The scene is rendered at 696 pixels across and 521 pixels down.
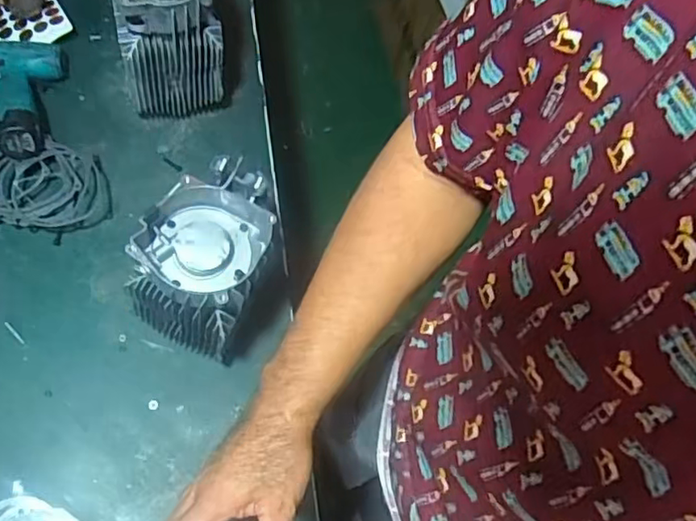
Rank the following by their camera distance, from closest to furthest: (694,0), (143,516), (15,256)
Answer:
(694,0) < (143,516) < (15,256)

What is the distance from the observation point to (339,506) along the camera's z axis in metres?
1.25

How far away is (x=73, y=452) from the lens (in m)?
0.61

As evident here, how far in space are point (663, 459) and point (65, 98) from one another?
0.82 meters

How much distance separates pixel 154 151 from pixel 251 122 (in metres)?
0.15

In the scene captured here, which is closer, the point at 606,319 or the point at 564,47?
the point at 606,319

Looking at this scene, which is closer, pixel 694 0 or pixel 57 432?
pixel 694 0

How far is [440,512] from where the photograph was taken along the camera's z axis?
35.7 cm

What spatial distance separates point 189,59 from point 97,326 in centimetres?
35.4

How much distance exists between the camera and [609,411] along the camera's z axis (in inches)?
8.89

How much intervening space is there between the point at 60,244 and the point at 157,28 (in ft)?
0.96

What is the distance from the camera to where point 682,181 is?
194 mm

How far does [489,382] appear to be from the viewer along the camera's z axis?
32.5cm

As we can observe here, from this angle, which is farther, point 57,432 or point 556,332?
point 57,432

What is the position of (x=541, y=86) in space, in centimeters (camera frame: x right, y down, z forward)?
(8.4, -7.8, 28.5)

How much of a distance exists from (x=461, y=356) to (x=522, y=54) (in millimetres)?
166

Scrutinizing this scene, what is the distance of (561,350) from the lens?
0.24 meters

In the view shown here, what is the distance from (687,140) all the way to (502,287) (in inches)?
3.77

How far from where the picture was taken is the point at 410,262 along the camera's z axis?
1.378ft

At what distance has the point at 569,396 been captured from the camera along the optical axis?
0.24 m

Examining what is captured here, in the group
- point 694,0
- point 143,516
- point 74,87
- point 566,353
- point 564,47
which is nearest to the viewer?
point 694,0

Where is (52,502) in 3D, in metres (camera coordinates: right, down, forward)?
(-0.321, 0.263, 0.586)

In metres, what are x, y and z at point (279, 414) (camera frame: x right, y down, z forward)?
(-0.053, 0.116, 0.437)
